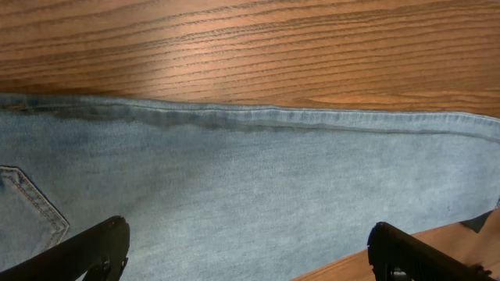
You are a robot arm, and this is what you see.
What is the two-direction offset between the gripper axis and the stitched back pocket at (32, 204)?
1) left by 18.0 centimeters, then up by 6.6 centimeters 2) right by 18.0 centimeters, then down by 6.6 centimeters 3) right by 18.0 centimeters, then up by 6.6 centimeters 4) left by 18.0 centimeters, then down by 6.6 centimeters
4
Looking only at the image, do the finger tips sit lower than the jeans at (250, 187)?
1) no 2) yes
2
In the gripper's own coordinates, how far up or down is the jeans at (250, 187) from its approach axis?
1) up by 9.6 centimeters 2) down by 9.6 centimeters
2
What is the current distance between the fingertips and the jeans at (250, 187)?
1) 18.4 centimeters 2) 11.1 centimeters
1
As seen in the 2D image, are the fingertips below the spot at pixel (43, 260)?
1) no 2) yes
1
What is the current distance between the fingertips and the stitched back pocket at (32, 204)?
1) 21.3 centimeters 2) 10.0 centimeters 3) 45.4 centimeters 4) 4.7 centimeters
1
